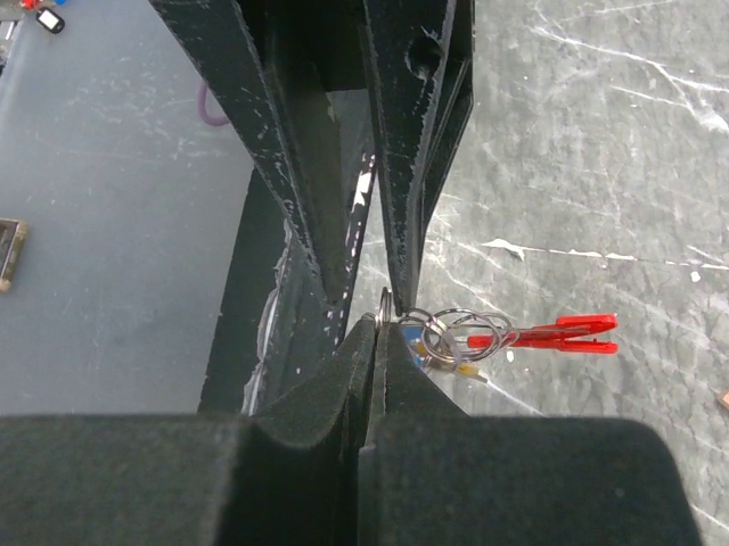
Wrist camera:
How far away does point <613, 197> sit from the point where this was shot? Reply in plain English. The z-distance from the camera to point <613, 197> is 36.7 cm.
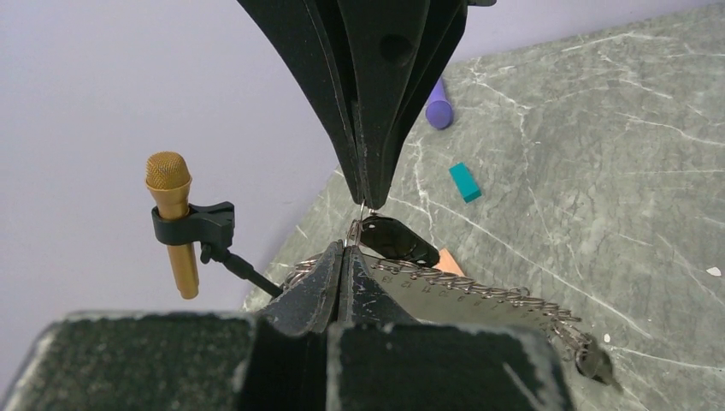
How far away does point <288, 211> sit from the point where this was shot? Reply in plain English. The z-distance from the camera to point <288, 211> is 76.2 cm.
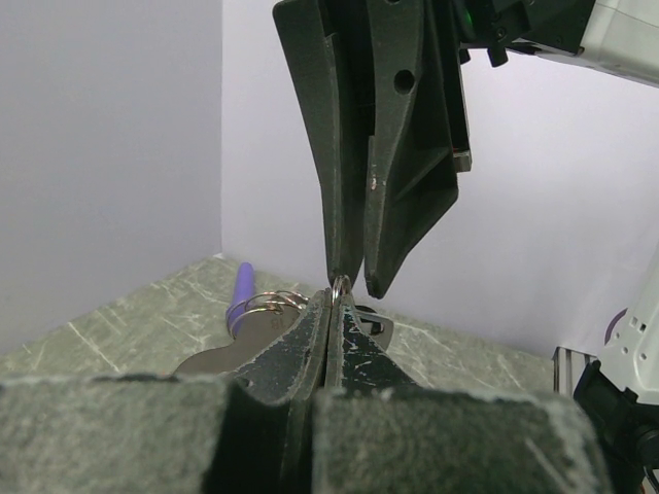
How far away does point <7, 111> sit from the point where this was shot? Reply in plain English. The z-distance from the camera to point <7, 111> is 55.9 cm.
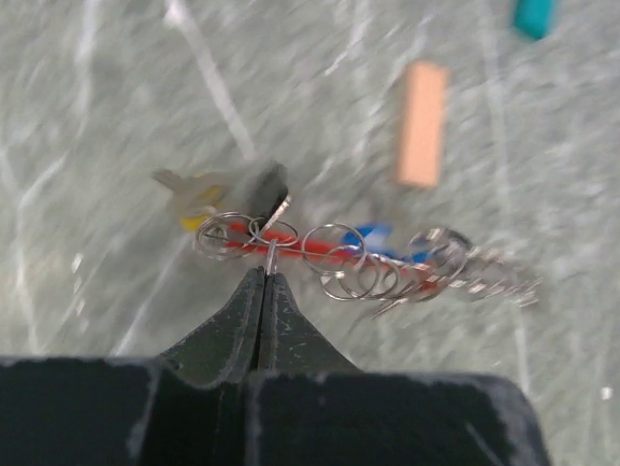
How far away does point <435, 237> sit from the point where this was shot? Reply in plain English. The z-distance from the camera to point <435, 237> is 29.3 cm.
